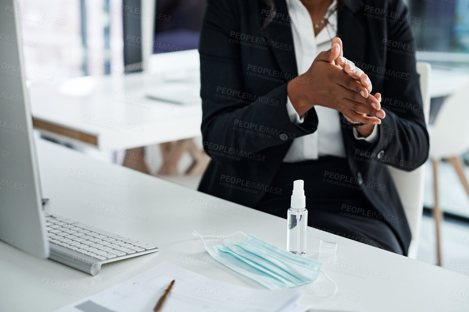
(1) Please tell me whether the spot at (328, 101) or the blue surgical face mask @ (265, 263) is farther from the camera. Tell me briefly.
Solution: The spot at (328, 101), by depth.
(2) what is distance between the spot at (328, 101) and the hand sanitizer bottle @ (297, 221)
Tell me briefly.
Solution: ~21.9 centimetres
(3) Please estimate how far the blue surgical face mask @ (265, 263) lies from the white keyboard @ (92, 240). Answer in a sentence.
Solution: They're about 24.6 centimetres apart.
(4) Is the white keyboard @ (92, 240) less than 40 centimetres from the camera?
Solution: Nope
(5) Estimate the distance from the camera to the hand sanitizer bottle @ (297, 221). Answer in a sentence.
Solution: The hand sanitizer bottle @ (297, 221) sits about 95.1 centimetres away.
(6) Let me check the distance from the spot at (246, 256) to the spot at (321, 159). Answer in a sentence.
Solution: It's about 37.6 centimetres.
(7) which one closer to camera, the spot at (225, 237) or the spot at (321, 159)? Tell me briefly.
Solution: Going with the spot at (225, 237).
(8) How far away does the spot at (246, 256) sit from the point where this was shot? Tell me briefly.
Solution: Estimated at 94.5 centimetres.
